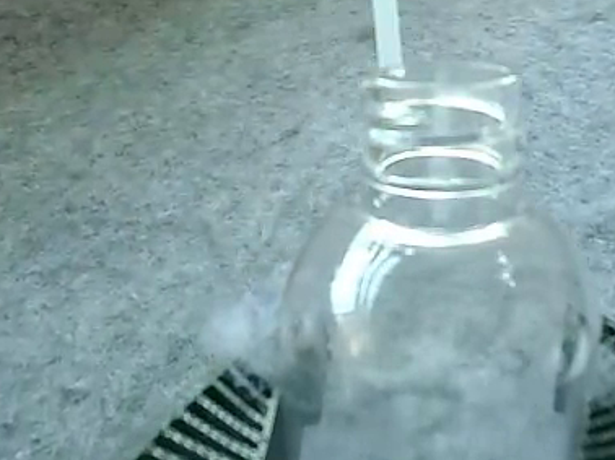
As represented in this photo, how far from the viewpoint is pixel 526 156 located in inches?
12.10

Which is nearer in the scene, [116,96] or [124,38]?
[116,96]

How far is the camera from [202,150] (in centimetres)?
33.0

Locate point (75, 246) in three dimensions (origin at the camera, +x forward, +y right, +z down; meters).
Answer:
(0.291, -0.089, 0.006)

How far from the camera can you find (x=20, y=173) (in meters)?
0.330

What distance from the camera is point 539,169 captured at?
300 millimetres

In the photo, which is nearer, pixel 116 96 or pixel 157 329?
pixel 157 329

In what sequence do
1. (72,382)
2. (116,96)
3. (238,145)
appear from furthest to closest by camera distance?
(116,96)
(238,145)
(72,382)

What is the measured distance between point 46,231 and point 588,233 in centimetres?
21.0

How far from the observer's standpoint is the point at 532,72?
355mm

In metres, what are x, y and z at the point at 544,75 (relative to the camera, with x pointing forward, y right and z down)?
(0.353, 0.116, -0.076)

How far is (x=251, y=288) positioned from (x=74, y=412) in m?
0.070

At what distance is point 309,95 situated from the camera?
0.356 m

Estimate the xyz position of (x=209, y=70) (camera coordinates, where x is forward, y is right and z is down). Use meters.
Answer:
(0.381, -0.050, -0.082)

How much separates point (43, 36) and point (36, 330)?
0.217 m

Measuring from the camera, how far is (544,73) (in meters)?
0.353

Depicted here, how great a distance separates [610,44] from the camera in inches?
14.53

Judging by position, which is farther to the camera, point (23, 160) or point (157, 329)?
point (23, 160)

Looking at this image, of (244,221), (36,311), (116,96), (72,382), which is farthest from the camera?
(116,96)

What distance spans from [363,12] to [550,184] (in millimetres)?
175

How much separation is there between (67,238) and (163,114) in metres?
0.086

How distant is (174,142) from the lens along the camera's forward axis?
1.106 ft
